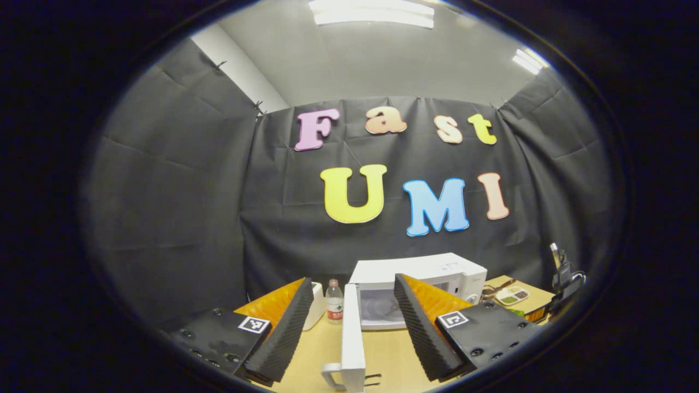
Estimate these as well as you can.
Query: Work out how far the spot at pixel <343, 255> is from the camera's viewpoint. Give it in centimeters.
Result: 81.0 centimeters
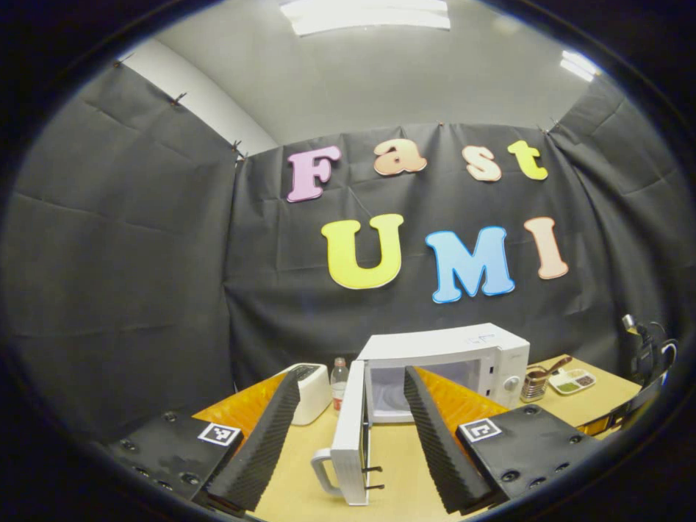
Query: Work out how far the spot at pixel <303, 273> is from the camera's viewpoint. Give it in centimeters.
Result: 97.2 centimeters
